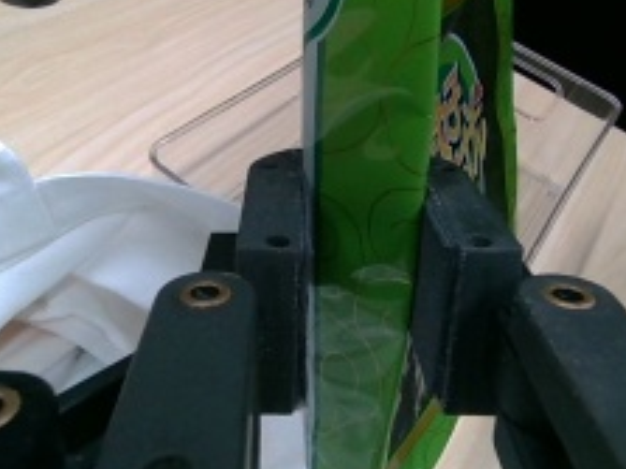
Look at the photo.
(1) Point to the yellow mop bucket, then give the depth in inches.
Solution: Can't see any yellow mop bucket.
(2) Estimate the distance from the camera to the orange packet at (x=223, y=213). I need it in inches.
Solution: No orange packet in this image.
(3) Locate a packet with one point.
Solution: (x=402, y=80)
